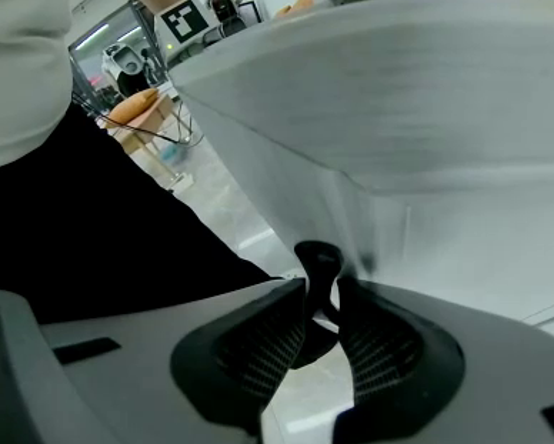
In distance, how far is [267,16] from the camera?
2.001 metres

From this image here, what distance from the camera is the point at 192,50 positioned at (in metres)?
0.255

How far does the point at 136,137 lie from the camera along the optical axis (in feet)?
4.156

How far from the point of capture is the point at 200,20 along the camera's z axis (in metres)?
0.228

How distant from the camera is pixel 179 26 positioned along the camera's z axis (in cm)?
22.2

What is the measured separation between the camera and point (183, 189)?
143.6 cm

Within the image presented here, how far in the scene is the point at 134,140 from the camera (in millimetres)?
1282

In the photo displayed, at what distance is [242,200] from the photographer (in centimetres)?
112.1
